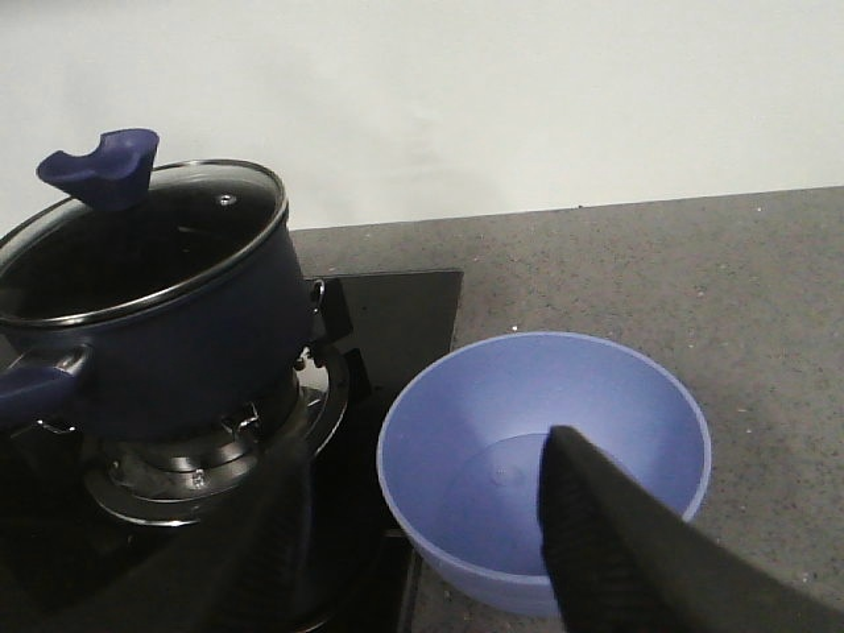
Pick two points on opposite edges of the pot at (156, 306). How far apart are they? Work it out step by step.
True span ≈ 16.5 cm
Opposite edges: (156, 136), (156, 438)
Apparent span = 438 - 136 = 302 px
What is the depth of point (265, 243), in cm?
34.3
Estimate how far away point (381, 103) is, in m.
0.579
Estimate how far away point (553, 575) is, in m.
0.110
